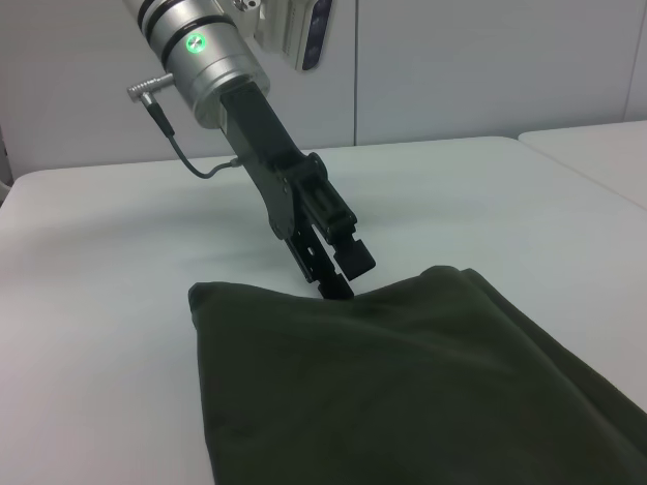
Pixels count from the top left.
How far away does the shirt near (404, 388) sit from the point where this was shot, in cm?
34.9

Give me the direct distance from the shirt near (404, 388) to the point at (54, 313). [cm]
24.9

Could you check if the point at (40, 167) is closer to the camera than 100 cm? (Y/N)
Y

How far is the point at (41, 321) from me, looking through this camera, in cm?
42.9

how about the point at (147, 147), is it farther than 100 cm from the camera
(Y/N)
N

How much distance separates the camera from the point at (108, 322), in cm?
42.7

